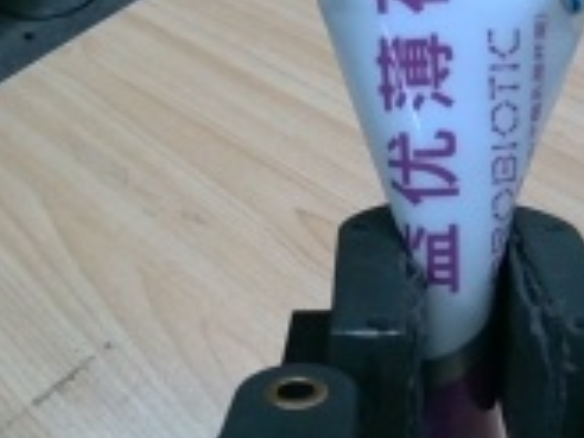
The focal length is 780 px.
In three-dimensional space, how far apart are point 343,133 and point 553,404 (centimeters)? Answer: As the crow flies, point 343,133 to point 553,404 is 24.4 cm.
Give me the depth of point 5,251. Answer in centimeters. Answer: From where the picture was taken, point 5,251 is about 29.5 cm away.
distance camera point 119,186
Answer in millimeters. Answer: Point 119,186 appears at a camera distance of 310 mm.
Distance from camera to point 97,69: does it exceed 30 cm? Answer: Yes
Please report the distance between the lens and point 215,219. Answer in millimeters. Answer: The camera sees point 215,219 at a depth of 291 mm.
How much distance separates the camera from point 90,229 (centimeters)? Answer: The estimated depth of point 90,229 from the camera is 29.6 cm.
